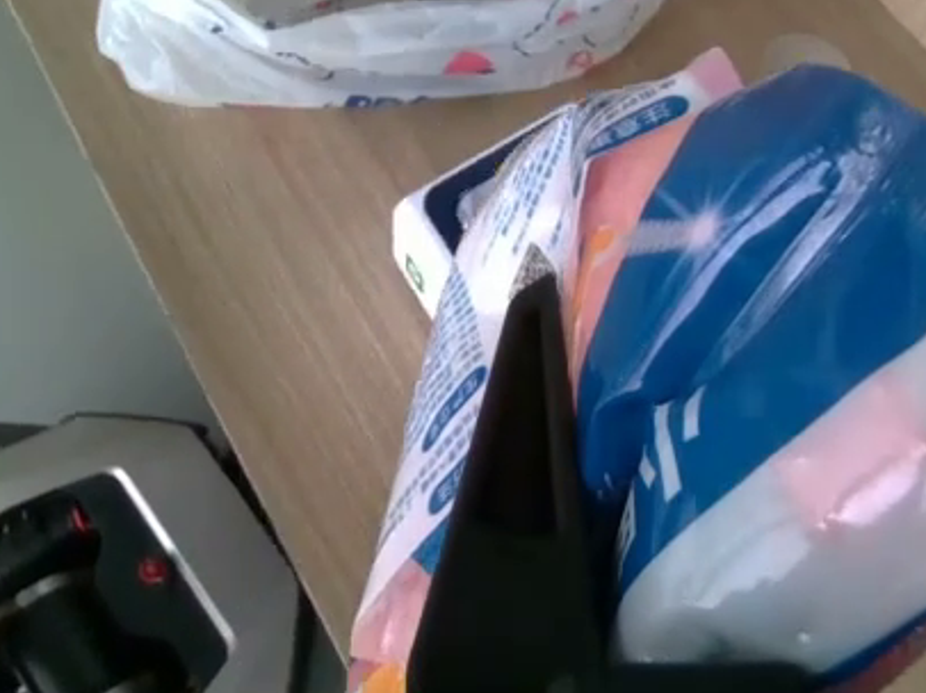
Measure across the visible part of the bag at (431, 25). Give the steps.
Physical size: about 29.1 cm
Edges: (99, 25), (642, 25)
Size in pixels = 642 - 99 = 543 px
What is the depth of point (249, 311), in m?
0.372
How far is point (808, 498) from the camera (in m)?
0.063
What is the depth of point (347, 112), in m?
0.416
